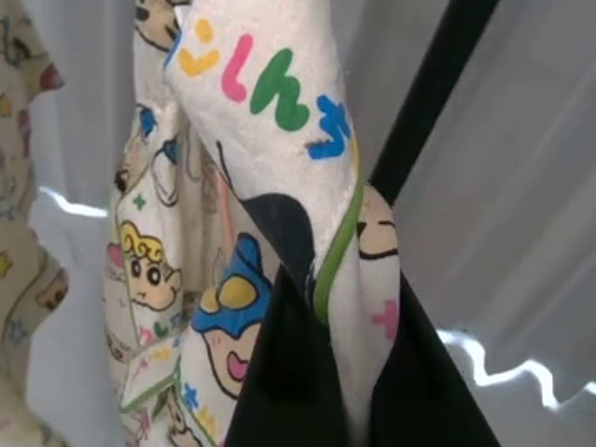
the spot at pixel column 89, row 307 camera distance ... 1251 mm
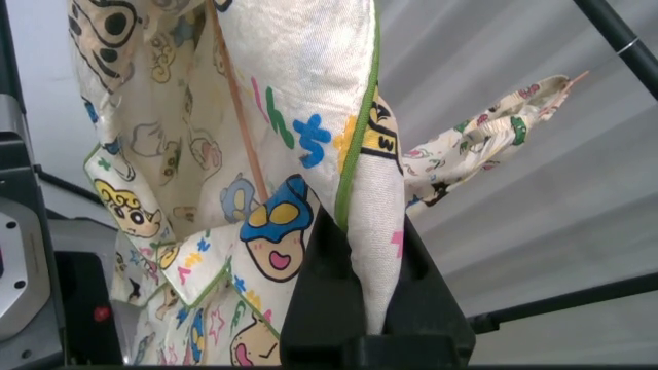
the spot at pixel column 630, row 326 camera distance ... 933 mm
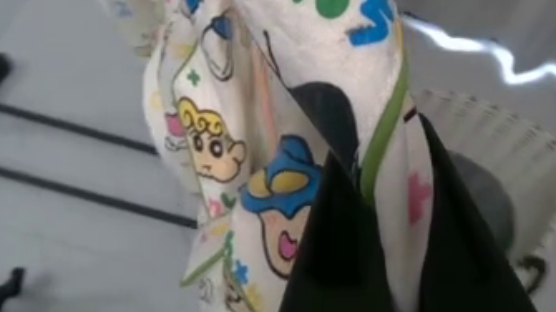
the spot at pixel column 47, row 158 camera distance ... 1206 mm
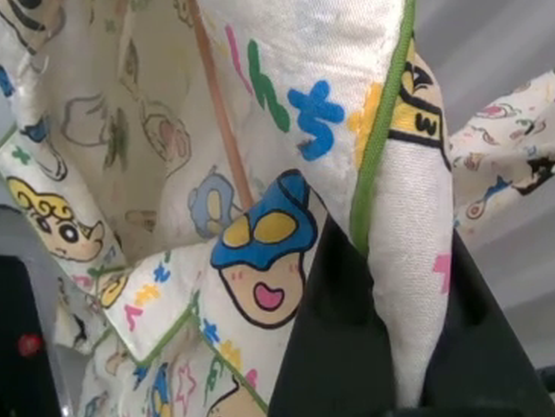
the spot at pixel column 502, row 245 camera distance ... 1379 mm
